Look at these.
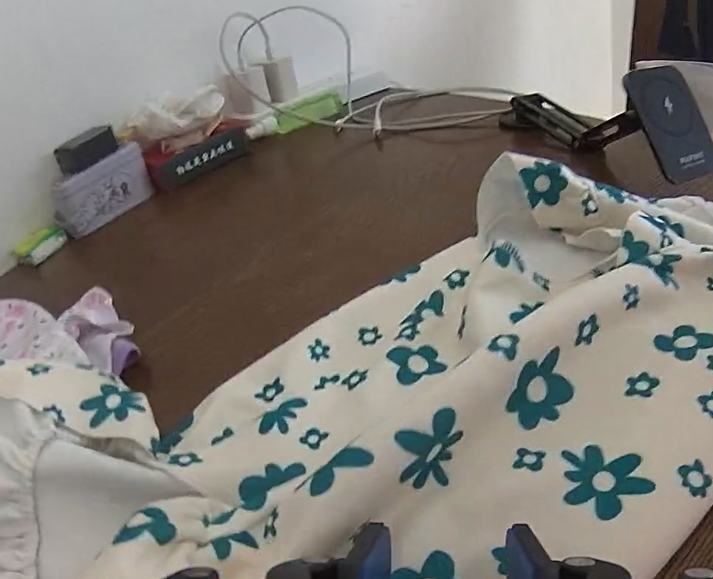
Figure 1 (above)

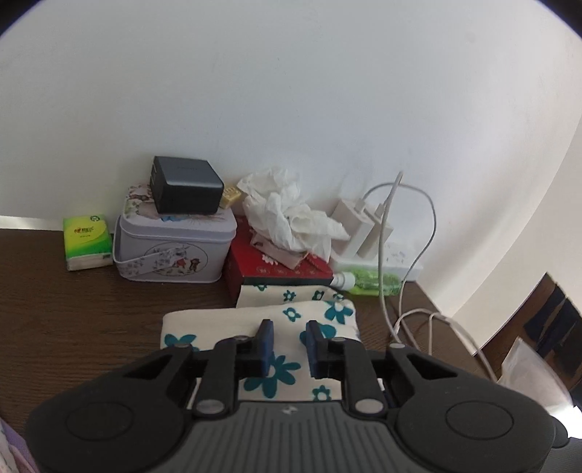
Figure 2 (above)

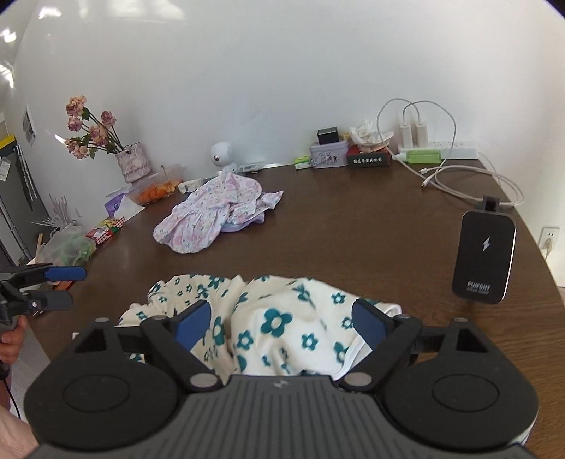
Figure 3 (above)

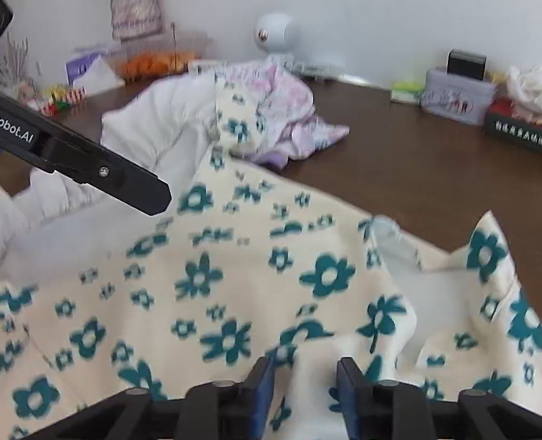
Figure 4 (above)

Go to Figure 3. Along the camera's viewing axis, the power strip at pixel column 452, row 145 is 20.4 in out.
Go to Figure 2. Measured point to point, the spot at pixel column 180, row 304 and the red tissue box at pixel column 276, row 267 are 3.9 in apart.
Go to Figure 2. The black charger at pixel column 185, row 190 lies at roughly 8.0 in from the camera.
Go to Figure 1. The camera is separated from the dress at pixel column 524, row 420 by 7.8 in.
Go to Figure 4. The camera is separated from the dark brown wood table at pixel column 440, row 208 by 12.7 in.
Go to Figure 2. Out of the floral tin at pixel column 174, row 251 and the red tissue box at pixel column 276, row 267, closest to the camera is the floral tin.
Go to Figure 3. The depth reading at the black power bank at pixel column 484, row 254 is 8.1 in.
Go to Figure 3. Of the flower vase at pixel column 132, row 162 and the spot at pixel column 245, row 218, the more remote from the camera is the flower vase at pixel column 132, row 162.
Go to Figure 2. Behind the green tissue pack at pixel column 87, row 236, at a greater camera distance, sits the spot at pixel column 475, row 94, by 3.5 in.
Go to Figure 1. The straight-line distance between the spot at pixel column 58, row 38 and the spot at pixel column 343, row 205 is 16.5 in.
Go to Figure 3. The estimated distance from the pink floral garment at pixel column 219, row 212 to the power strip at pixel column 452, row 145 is 22.7 in.
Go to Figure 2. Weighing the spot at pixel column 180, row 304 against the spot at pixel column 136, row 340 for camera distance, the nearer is the spot at pixel column 136, row 340.
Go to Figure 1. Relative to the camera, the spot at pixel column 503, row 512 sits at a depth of 6.8 in.
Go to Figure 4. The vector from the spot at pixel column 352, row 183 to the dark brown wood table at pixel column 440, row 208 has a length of 3.4 in.
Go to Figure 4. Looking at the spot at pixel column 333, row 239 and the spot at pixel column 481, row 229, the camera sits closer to the spot at pixel column 481, row 229.
